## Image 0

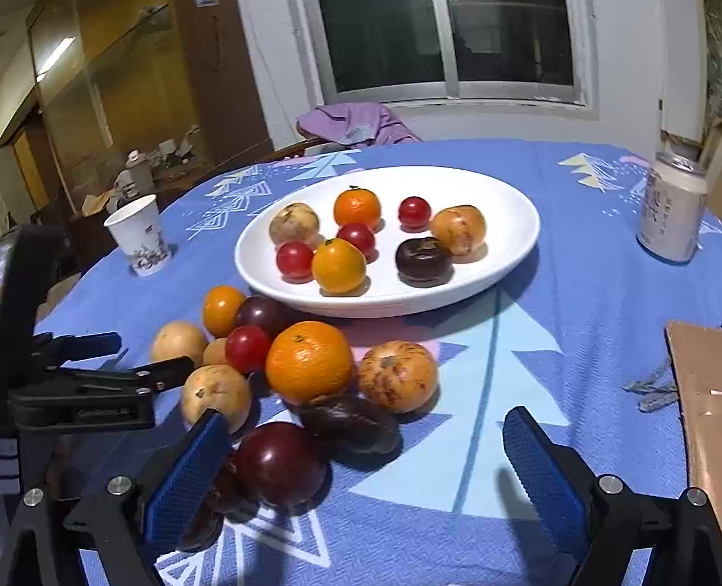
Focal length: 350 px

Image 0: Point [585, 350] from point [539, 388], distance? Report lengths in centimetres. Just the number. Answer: 4.5
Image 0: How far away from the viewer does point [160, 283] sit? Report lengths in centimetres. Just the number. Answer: 35.2
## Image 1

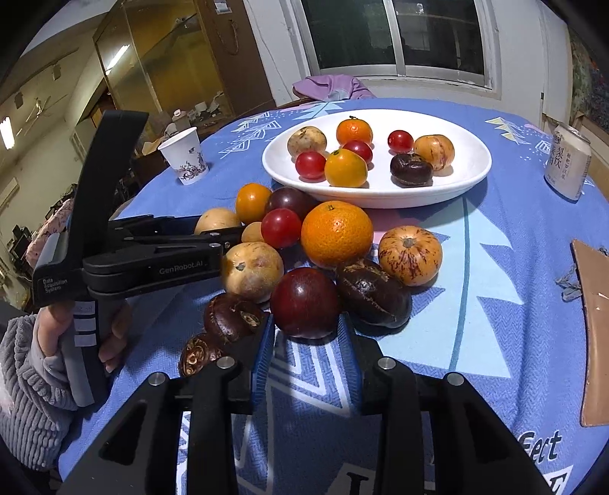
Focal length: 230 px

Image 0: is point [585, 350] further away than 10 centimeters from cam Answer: yes
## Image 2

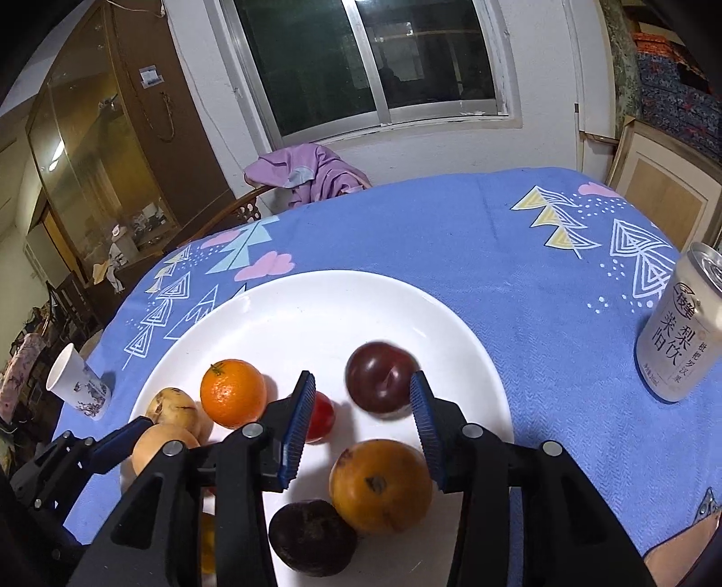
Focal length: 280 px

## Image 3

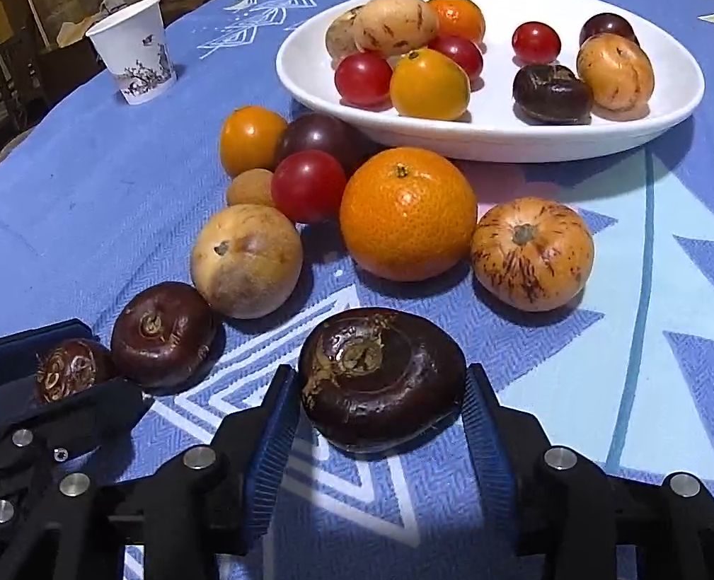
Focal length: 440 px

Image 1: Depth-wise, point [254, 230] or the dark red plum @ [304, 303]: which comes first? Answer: dark red plum @ [304, 303]
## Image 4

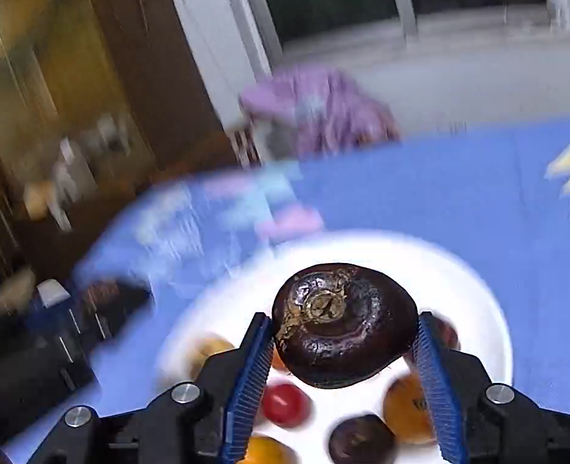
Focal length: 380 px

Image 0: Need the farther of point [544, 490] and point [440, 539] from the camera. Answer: point [440, 539]
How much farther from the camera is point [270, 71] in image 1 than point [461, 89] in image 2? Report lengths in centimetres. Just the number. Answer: 22.7
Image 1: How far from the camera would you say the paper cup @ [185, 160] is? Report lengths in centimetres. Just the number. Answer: 31.6
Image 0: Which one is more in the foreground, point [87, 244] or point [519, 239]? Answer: point [519, 239]
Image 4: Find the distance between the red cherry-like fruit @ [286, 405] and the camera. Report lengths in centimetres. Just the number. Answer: 22.7
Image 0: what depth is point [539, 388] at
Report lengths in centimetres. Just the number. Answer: 16.9
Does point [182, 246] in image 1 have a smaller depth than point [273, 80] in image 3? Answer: yes
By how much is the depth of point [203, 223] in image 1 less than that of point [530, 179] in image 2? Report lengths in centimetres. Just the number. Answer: 12.8
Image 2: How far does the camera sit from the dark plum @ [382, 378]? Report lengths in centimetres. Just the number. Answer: 13.0
